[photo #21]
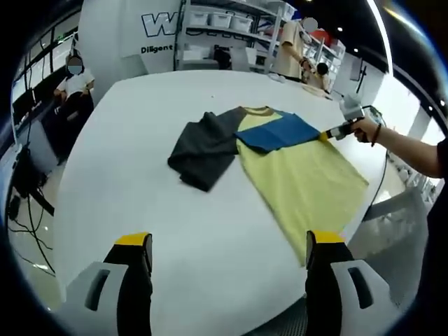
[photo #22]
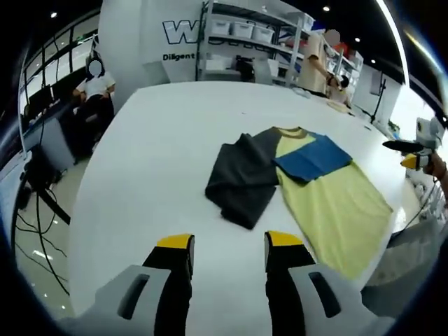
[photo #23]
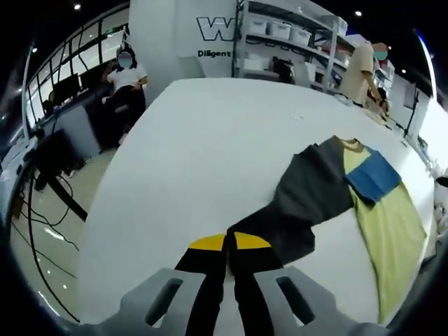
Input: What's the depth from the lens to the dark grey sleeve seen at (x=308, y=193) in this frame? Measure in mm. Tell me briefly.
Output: 194 millimetres.
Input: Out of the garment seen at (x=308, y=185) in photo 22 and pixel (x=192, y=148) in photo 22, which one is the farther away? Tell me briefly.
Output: Pixel (x=192, y=148) in photo 22 lies farther out.
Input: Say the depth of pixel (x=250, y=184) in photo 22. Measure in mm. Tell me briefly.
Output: Somewhere near 251 millimetres.
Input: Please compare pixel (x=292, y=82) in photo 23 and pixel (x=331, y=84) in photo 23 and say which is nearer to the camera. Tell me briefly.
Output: Pixel (x=292, y=82) in photo 23 is closer to the camera.
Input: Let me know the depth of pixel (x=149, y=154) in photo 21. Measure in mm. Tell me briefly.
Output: About 264 millimetres from the camera.
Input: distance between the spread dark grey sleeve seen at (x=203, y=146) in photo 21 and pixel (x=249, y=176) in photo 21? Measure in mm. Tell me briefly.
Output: Somewhere around 111 millimetres.
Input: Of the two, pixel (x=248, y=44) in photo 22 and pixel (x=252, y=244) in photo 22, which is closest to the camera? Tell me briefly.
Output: I'd say pixel (x=252, y=244) in photo 22.
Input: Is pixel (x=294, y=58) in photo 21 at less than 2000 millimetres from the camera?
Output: Yes.
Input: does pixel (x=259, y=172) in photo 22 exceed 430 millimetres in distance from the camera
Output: No.
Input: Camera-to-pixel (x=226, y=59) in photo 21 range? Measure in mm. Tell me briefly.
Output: 1677 millimetres or so.
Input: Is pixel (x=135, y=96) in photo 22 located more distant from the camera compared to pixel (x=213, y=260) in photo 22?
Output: Yes.
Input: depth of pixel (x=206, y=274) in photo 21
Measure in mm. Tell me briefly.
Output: Depth: 145 millimetres.
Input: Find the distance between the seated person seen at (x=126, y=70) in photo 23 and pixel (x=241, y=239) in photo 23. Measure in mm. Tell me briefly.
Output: 2071 millimetres or so.
